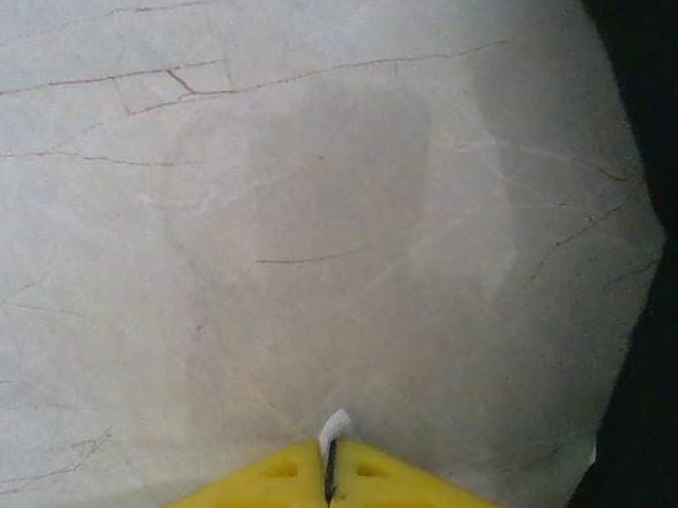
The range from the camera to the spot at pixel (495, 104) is 0.08 m.
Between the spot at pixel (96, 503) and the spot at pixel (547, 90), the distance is 0.11 m.
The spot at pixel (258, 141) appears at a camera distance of 0.08 m.
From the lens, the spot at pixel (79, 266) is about 0.09 m away.
